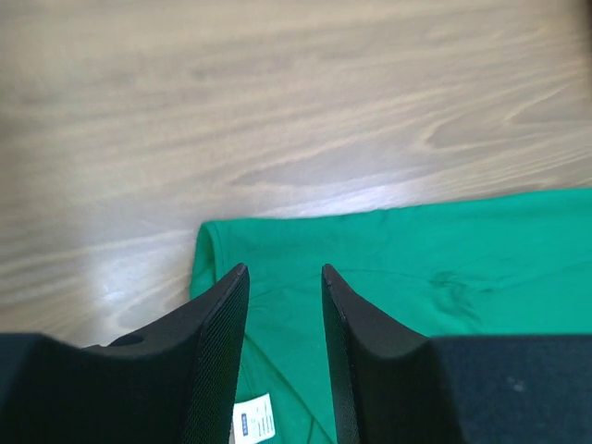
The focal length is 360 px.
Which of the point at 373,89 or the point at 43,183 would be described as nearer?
the point at 43,183

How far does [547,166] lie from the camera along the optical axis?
0.381 m

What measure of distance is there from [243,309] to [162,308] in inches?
6.01

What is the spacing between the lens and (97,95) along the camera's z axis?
0.265 metres

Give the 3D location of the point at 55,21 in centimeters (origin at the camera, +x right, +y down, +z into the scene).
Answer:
(-17.8, -15.0, 26.2)

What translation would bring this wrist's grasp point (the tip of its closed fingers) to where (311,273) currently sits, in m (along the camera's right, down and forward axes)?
(0.017, 0.018, 0.138)

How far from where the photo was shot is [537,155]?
1.244 ft

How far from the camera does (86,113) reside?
26.1cm

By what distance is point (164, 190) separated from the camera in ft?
0.887

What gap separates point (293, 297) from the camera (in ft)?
0.926

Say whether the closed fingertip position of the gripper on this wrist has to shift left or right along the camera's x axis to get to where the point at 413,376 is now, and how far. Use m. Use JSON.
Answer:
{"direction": "right", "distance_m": 0.019}

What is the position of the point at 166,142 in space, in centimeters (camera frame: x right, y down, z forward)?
(-10.0, -6.4, 27.5)

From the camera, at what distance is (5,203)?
0.790 ft

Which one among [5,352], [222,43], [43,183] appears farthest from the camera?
[222,43]

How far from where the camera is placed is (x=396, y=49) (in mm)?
344

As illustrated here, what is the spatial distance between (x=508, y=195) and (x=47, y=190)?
39.7 cm

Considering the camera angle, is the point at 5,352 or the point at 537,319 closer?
the point at 5,352

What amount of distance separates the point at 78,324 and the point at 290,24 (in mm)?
292

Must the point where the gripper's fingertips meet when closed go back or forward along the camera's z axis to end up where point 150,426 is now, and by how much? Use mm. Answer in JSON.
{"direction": "back", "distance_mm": 91}

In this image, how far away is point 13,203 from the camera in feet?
0.794

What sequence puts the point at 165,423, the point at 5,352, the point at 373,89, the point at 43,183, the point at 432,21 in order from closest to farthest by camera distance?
the point at 5,352, the point at 165,423, the point at 43,183, the point at 373,89, the point at 432,21

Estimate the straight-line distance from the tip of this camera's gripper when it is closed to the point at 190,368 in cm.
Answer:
8.1

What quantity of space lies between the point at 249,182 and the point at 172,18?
0.145 m

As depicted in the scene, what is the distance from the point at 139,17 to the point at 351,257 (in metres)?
0.253

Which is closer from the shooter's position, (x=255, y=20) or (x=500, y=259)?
(x=255, y=20)

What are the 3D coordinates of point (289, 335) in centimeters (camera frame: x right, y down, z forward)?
(-0.7, 8.4, 27.8)

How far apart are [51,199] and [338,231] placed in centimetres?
21.1
